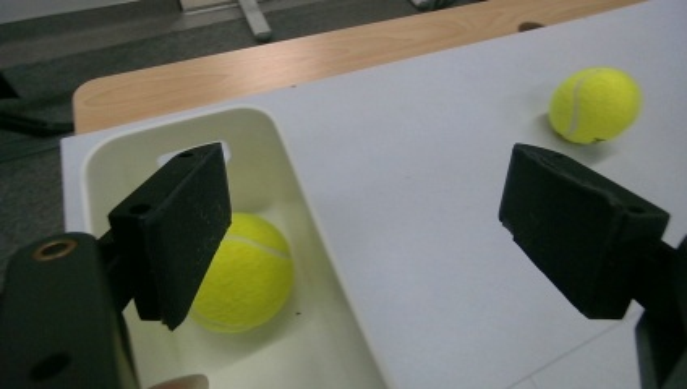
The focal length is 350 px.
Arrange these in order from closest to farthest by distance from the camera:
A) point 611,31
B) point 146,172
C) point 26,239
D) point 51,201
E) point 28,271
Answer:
point 28,271
point 146,172
point 611,31
point 26,239
point 51,201

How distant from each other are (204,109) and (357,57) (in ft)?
0.621

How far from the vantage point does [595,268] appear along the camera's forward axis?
7.2cm

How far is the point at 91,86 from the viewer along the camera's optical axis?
359mm

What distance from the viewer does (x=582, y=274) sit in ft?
0.247

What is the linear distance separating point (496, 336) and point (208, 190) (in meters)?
0.217

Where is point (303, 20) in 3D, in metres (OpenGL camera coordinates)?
(-0.185, 0.810, -1.628)

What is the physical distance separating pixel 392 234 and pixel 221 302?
132 mm

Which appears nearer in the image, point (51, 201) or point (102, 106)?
point (102, 106)

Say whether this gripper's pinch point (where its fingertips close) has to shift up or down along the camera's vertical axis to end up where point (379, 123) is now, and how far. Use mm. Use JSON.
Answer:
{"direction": "up", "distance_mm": 61}

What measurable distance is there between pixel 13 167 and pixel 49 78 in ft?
1.392

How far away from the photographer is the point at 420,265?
25.4 centimetres

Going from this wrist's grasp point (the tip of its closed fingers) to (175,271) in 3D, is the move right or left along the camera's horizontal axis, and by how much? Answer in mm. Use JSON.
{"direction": "left", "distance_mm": 41}

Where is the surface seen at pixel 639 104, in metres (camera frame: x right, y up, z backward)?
(0.246, 0.075, -0.290)

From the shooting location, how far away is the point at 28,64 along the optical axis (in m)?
1.311

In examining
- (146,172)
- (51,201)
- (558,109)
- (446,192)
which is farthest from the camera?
(51,201)

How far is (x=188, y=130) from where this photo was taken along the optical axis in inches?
7.87

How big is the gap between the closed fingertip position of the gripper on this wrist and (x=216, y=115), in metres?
0.125

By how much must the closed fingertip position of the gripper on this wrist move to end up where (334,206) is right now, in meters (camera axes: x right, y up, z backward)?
(-0.012, -0.014, -0.168)

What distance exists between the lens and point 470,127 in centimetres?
33.5

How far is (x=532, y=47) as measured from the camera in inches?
16.39

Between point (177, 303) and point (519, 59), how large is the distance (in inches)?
17.36

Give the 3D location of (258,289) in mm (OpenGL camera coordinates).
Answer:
(-47, -52, -193)

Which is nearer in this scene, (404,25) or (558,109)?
(558,109)

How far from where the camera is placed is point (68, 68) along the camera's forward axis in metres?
1.315

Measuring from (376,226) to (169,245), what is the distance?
0.678ft
